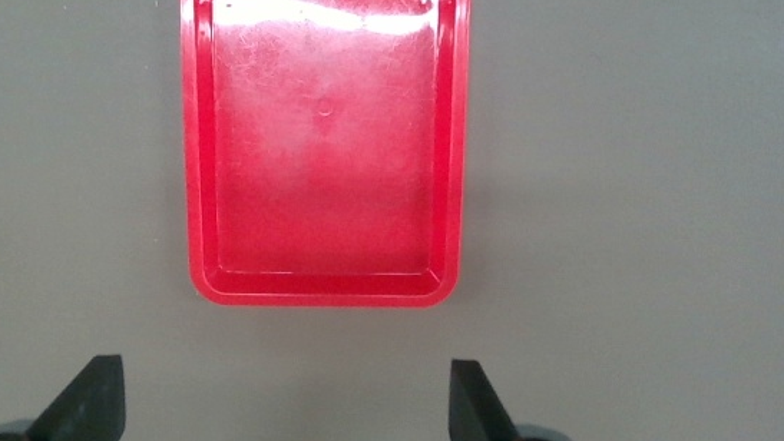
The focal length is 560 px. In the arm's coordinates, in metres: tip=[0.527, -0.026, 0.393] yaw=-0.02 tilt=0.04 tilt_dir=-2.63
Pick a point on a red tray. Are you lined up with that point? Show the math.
Red tray: at (327, 63)
Spot straight below the gripper: (326, 176)
Gap right in the image ~ 0.003 m
Gap up in the image ~ 0.111 m
Image right, in the arm's axes = (cos(yaw), sin(yaw)) = (cos(-0.02), sin(-0.02)) = (1.000, -0.020)
Image up, in the arm's axes = (-sin(yaw), cos(yaw)) = (0.020, 1.000)
Move = gap right * image right + gap up * image up = 0.003 * (1.000, -0.020) + 0.111 * (0.020, 1.000) = (0.005, 0.111) m
Goal = tip + move = (0.527, -0.026) + (0.005, 0.111) = (0.532, 0.085) m
Distance to move = sqrt(0.005**2 + 0.111**2) = 0.111 m
Lined up (within 0.02 m)? 0.111 >= 0.02, so no
